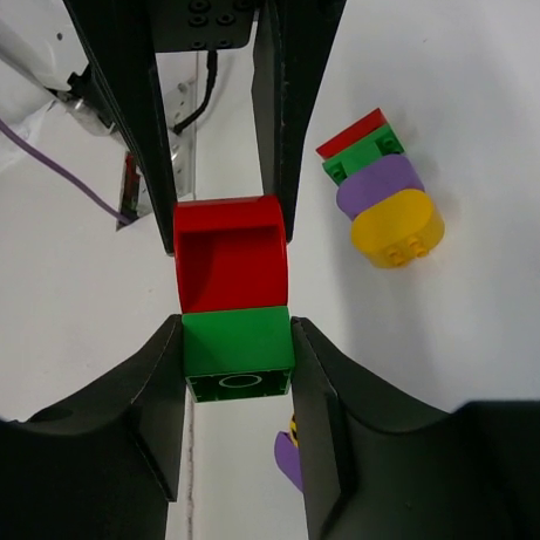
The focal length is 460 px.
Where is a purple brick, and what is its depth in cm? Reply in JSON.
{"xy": [391, 173], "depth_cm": 35.1}
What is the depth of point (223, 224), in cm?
13.4
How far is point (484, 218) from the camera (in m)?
0.327
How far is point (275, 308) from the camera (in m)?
0.136
